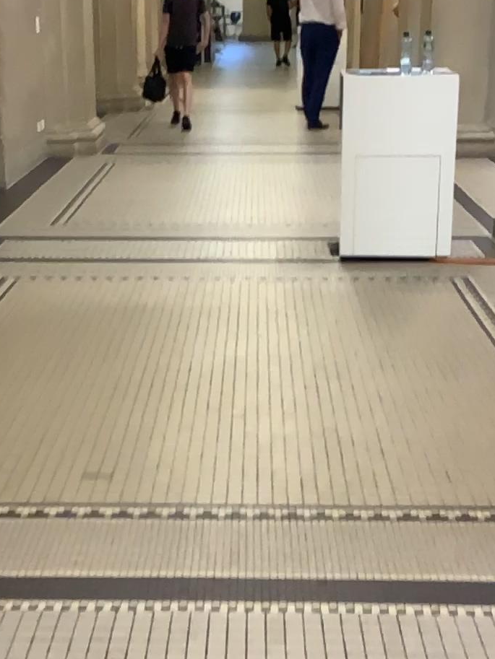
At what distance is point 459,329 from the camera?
5.02 meters

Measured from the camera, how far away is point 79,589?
2.88 metres

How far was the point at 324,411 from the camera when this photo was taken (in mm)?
4107

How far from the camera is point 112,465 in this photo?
3.64 metres

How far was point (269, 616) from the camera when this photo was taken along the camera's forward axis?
2.76m

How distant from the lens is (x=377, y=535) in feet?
10.4

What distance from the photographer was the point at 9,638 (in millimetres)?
2659
